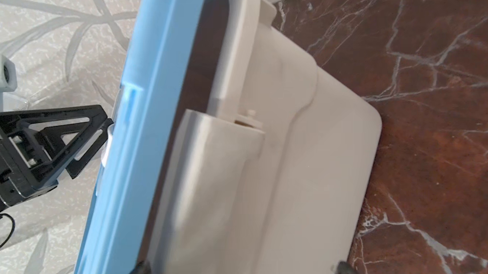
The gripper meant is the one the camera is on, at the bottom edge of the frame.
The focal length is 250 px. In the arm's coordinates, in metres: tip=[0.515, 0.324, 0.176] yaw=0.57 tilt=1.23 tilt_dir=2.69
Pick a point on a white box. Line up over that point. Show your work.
White box: pixel (296, 176)
Going straight down, the gripper lands at: (418, 265)
Offset right in the picture ~ -0.009 m
Offset up in the picture ~ 0.046 m
Picture right, in the arm's axes = (cos(yaw), sin(yaw)) = (cos(0.57), sin(0.57)) = (0.842, 0.540)
Picture up, in the arm's axes = (-sin(yaw), cos(yaw)) = (-0.540, 0.842)
Move = offset right * picture right + offset up * picture up = -0.009 * (0.842, 0.540) + 0.046 * (-0.540, 0.842) = (-0.032, 0.034) m
Target = tip + move = (0.515, 0.324) + (-0.032, 0.034) = (0.483, 0.358) m
Distance to move = sqrt((-0.032)**2 + 0.034**2) = 0.047 m
Already lined up (within 0.02 m)? 0.047 >= 0.02, so no
